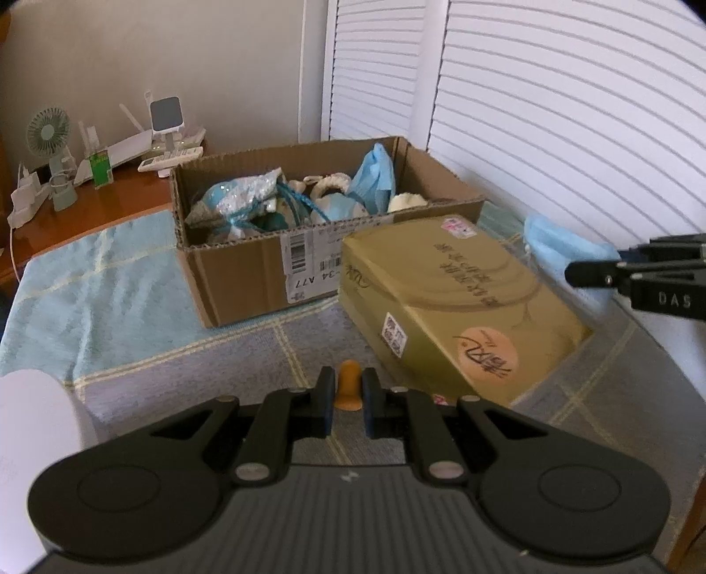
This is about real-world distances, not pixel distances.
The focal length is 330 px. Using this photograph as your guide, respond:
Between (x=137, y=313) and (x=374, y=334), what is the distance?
0.580ft

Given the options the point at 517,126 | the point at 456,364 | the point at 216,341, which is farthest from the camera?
the point at 517,126

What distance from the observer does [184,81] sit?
608mm

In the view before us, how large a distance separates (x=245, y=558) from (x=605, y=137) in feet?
1.29

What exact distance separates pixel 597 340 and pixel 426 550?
26.4cm

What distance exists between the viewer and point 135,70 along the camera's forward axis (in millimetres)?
518

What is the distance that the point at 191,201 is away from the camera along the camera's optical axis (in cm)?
25.7

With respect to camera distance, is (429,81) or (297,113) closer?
(429,81)

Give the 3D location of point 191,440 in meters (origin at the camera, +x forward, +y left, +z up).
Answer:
(0.065, 0.037, -0.034)

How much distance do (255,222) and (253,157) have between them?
9.2cm

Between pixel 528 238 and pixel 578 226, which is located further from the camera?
pixel 578 226

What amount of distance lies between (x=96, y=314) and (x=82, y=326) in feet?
0.05

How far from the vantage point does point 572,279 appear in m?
0.18

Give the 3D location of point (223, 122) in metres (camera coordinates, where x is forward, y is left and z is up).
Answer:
(0.738, 0.332, 0.464)

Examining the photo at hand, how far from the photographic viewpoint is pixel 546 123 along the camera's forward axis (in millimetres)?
285

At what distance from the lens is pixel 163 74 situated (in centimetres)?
56.7

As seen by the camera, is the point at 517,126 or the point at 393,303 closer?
the point at 393,303

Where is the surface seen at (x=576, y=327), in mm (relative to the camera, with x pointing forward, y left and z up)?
(149, -126, -17)

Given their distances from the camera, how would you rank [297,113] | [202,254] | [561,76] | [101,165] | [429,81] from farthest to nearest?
1. [297,113]
2. [101,165]
3. [429,81]
4. [561,76]
5. [202,254]

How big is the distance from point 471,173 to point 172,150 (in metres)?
0.58

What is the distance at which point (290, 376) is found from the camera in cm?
18.8

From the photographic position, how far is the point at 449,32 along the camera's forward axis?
1.113 ft

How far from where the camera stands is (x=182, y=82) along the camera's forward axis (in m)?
0.61
